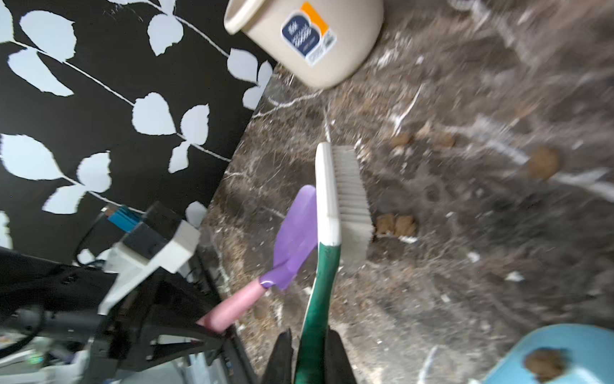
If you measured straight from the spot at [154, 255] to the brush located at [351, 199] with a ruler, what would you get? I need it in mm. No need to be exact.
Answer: Estimated: 161 mm.
